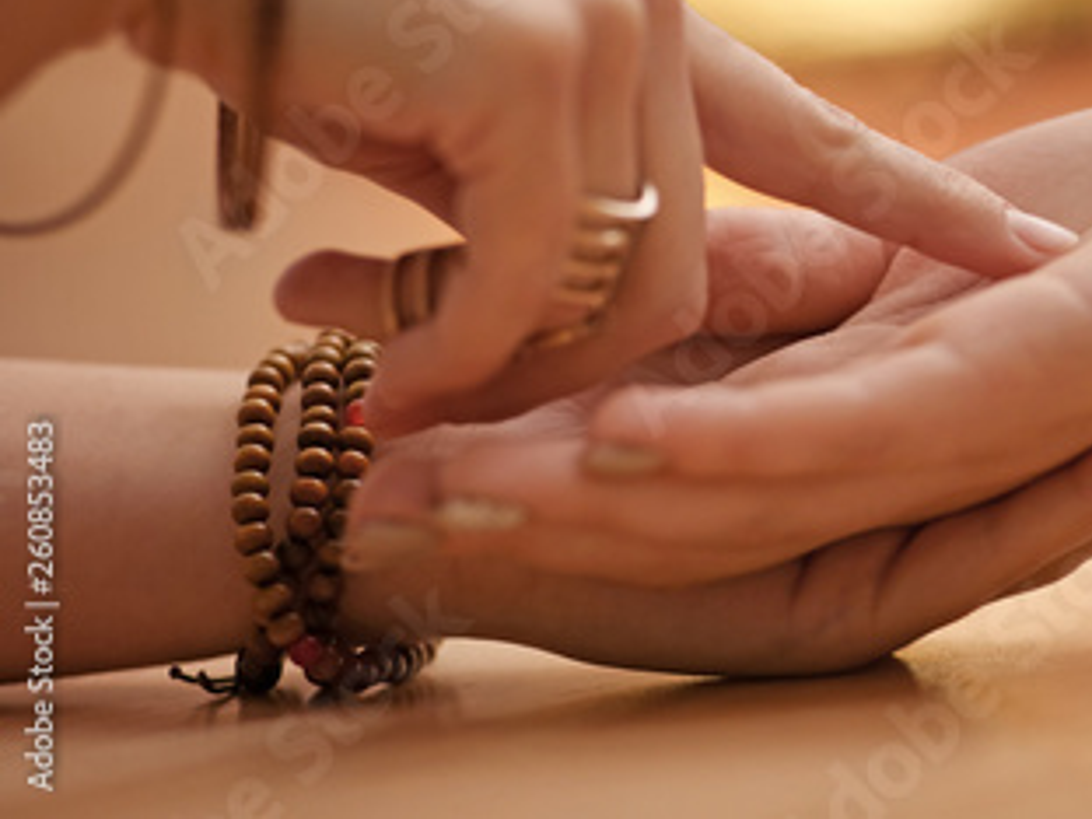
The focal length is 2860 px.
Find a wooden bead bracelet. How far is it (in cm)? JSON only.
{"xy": [309, 526], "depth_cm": 48.4}
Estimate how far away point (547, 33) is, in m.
0.40
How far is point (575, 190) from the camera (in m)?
0.41
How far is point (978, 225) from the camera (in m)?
0.48
